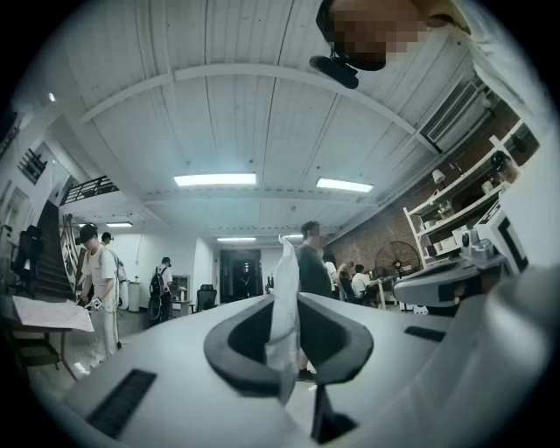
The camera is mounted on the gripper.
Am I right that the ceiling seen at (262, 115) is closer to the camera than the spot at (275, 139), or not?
yes
